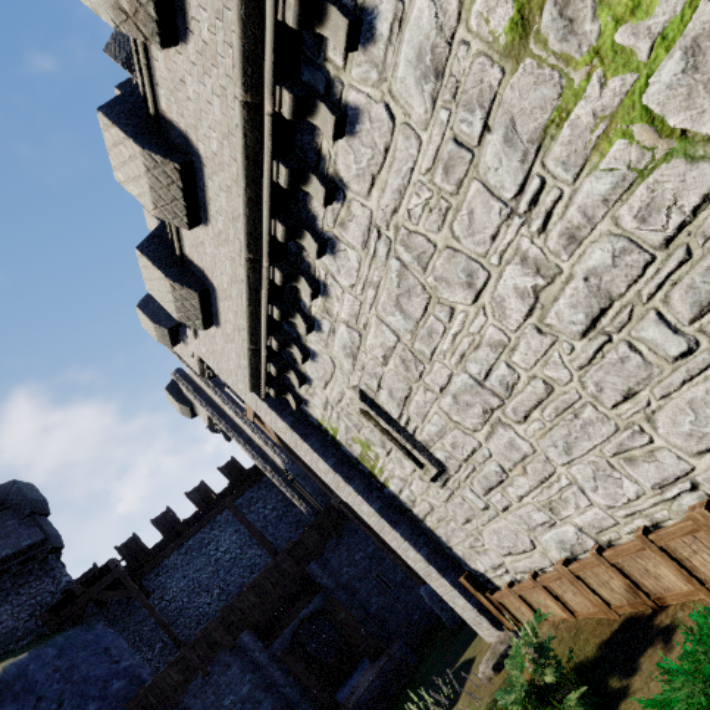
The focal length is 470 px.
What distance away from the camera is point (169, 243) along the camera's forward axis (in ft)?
35.7

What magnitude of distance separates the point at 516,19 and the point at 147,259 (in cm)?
875

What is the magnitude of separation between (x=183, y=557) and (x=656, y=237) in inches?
972

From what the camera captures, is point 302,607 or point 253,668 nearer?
point 253,668

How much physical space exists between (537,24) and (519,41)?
191mm

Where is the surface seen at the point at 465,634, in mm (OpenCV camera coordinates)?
(3024, 7636, 12295)

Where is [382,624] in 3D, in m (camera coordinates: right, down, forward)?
(1.04, 9.75, 16.58)

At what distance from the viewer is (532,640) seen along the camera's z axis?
6.09m

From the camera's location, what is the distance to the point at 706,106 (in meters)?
3.34

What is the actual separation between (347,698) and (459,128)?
16.9m

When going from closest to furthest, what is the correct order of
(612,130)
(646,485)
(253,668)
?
(612,130) → (646,485) → (253,668)

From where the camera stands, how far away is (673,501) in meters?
5.33

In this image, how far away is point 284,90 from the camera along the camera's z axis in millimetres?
5872

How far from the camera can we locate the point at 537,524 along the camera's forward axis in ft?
24.6

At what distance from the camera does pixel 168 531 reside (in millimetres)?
24773

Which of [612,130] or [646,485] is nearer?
[612,130]

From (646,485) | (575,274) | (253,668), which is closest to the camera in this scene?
(575,274)

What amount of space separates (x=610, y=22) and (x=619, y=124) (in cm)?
72

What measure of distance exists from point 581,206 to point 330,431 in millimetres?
8217

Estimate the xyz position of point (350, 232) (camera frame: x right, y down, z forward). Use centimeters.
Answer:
(-4, -176, 696)

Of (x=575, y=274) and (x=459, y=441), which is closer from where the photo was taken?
(x=575, y=274)

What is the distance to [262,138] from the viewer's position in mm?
6633

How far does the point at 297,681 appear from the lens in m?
15.3
